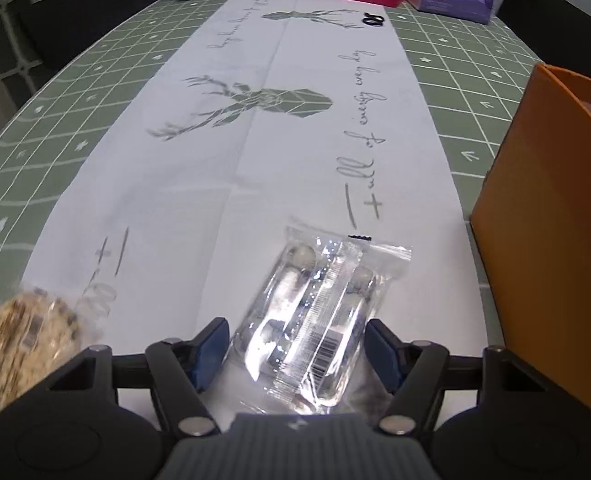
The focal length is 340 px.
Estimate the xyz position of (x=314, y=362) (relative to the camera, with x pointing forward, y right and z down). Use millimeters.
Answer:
(141, 8, 52)

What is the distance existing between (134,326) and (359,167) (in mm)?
177

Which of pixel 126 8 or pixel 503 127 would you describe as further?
pixel 126 8

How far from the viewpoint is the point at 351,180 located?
0.741 ft

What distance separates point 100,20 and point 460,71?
683mm

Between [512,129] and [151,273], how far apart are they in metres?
0.214

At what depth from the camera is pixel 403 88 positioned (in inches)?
12.07

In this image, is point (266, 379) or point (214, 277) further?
point (214, 277)

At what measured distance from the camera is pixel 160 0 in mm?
611

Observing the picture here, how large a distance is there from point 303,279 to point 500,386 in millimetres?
122

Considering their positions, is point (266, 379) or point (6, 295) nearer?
point (266, 379)

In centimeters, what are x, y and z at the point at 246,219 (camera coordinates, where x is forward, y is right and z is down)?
(20.8, -3.0, -1.3)

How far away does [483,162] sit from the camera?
241 mm

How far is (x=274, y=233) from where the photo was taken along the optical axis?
0.660 feet

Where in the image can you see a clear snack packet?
(317, 326)

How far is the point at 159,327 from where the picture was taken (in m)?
0.166

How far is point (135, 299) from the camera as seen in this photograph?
17.6cm

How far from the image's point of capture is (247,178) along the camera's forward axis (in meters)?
0.229
